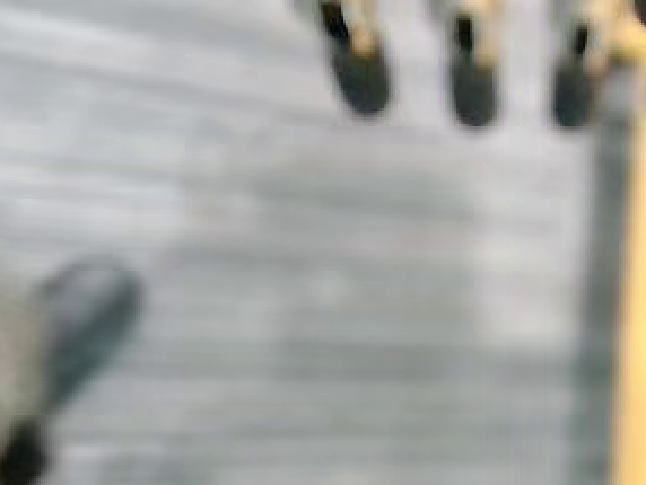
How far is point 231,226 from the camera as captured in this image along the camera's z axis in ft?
2.02

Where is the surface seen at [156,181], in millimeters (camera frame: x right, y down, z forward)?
(-129, -50, 610)

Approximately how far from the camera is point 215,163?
24.36 inches

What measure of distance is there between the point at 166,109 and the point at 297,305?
7.68 inches

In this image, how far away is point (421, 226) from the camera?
640 millimetres

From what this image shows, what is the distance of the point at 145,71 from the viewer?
24.37 inches

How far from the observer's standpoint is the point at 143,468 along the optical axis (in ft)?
1.92

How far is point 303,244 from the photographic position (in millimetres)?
622

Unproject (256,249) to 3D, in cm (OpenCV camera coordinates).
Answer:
(-5.3, 0.6, 61.6)

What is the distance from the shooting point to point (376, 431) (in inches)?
24.15

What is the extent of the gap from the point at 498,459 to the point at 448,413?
0.222 feet

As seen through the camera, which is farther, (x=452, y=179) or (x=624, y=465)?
(x=452, y=179)

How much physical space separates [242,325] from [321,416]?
0.10m

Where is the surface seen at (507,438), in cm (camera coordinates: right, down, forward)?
(17.4, 18.9, 63.0)

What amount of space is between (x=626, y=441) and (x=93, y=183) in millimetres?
460

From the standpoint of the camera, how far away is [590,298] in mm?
657

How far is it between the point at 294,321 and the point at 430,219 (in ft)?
0.51

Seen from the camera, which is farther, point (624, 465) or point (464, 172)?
point (464, 172)

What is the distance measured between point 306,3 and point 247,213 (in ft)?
1.56

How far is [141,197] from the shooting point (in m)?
0.61
